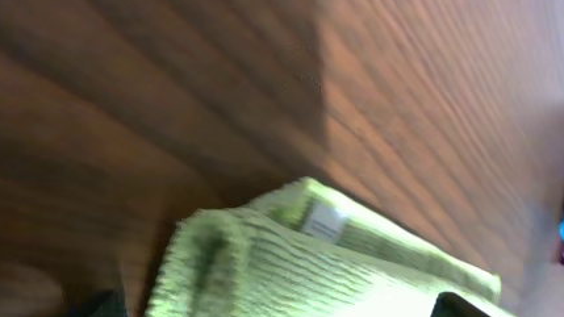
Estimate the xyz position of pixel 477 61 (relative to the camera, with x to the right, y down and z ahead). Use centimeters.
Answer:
(10.6, -5.3, 23.2)

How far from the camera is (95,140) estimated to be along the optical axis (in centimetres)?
9.0

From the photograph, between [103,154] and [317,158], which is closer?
[103,154]

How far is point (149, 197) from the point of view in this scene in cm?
10.2

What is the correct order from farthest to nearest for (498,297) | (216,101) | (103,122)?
(498,297)
(216,101)
(103,122)

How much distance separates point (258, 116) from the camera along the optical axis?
0.404ft

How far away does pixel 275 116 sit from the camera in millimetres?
128

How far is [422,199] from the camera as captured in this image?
8.53 inches

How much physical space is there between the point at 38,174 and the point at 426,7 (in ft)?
0.528

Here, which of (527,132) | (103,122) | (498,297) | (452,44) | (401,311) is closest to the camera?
(103,122)

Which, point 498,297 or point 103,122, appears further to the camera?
point 498,297

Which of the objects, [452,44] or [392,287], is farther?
[452,44]

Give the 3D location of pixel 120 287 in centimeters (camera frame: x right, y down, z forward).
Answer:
(-3.9, 3.1, 10.2)

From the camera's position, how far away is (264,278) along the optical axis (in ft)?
0.342

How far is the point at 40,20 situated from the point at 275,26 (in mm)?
62

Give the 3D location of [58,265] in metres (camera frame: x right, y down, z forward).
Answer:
(-0.048, 0.023, 0.090)

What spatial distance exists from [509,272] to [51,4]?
1.361 ft

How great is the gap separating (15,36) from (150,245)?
0.055 meters

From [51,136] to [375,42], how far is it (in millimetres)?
116

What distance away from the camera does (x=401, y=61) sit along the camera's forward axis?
17.5 centimetres

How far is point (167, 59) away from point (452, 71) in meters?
0.160

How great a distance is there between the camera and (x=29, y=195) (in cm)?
8.3

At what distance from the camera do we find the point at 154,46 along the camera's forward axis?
0.096 meters
